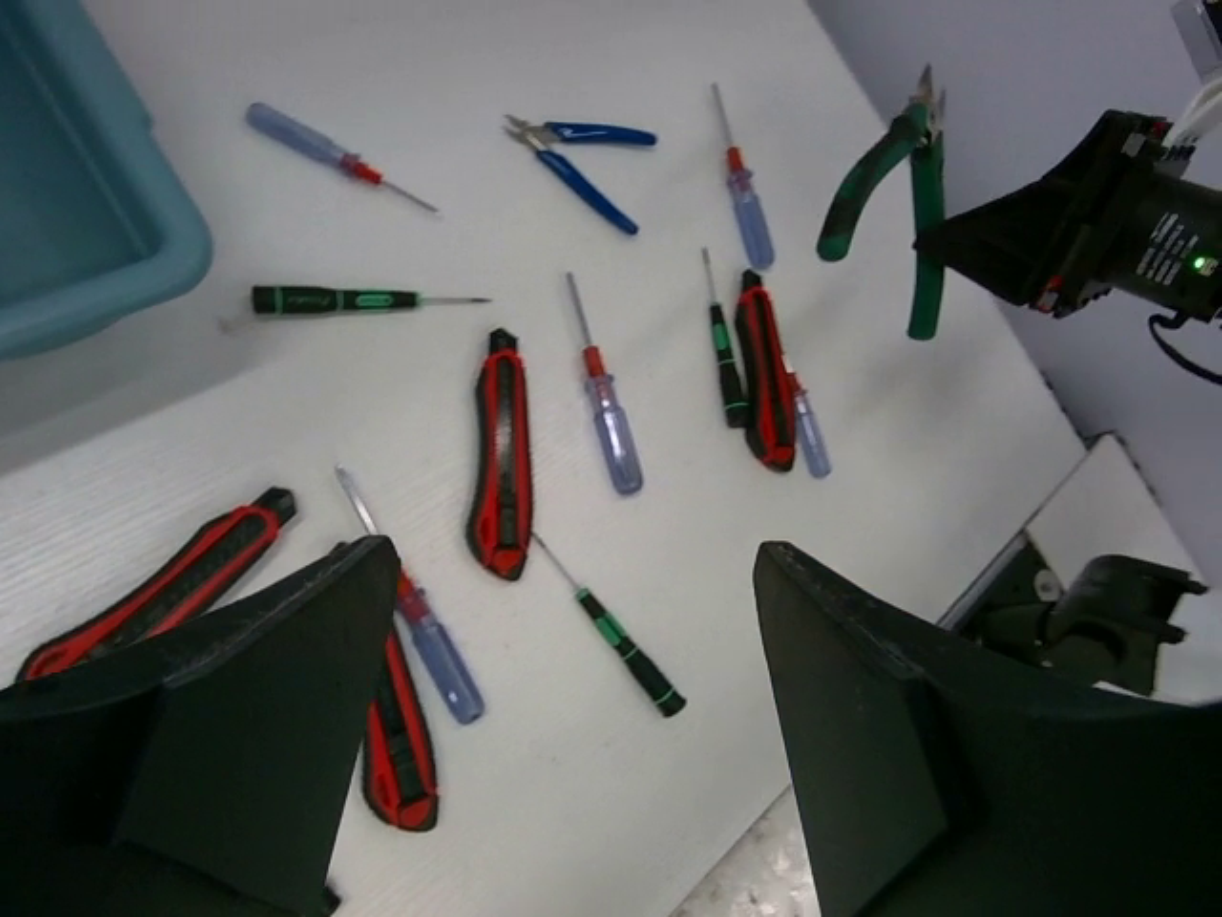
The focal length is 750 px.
width of the red-and-black utility knife at x=499, y=526 - 3.0 cm
deeper object, the blue-handled pliers at x=558, y=132 vs the red-and-black utility knife at x=499, y=526 - the blue-handled pliers
the red-and-black utility knife at x=499, y=526 real-world length - 15.2 cm
